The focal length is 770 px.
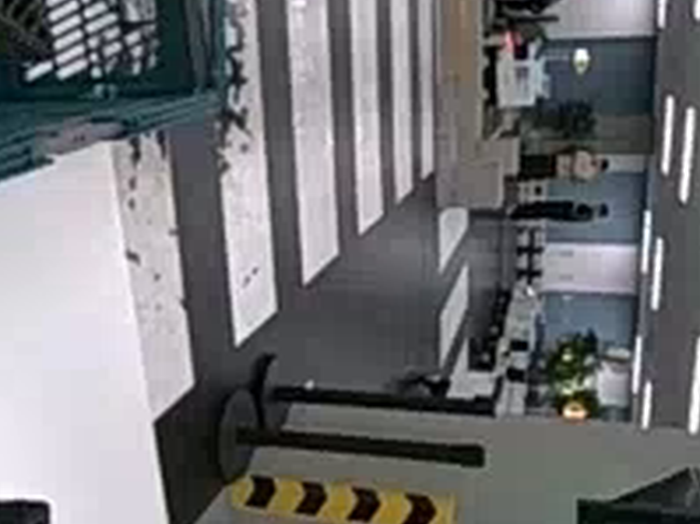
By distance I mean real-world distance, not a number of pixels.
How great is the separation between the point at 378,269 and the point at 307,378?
1.359 meters

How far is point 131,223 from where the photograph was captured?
2.057 m

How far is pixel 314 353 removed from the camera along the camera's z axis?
3.619 meters

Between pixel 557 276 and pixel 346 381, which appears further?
pixel 557 276

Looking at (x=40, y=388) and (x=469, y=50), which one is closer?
(x=40, y=388)

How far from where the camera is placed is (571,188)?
48.134 feet

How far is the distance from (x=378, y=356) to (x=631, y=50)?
37.103 ft

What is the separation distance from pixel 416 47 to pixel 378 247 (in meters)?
1.752

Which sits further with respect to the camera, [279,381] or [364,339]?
[364,339]

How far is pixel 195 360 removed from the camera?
243.0 centimetres

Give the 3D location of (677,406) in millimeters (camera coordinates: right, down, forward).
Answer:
(4073, 1805, 9500)

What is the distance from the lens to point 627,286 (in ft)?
48.171

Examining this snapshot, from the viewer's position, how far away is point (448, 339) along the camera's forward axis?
25.723 ft

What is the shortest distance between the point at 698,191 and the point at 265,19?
7.881 m

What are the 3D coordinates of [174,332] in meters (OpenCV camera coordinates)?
(-0.530, 0.213, 2.288)

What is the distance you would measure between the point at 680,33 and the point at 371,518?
1080.2 centimetres

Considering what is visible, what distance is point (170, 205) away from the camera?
2250 mm

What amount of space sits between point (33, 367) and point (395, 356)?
4.895 metres

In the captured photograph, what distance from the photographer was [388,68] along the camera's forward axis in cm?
474.6

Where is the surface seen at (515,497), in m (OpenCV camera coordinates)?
(0.565, 0.809, 2.598)

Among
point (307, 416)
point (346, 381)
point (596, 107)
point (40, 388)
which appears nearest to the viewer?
point (40, 388)

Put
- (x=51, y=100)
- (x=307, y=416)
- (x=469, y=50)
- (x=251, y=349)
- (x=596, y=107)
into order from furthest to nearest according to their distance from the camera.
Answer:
(x=596, y=107), (x=469, y=50), (x=307, y=416), (x=251, y=349), (x=51, y=100)

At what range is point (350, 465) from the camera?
2.803 m
